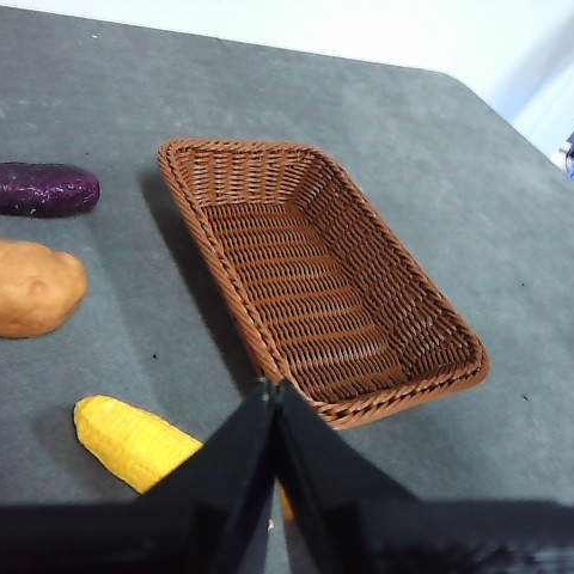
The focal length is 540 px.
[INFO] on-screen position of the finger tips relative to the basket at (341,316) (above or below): below
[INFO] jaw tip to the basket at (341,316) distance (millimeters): 369
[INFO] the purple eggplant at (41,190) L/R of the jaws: left
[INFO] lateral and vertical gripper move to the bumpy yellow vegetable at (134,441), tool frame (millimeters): left: 80 / down: 118
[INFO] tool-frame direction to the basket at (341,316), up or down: down
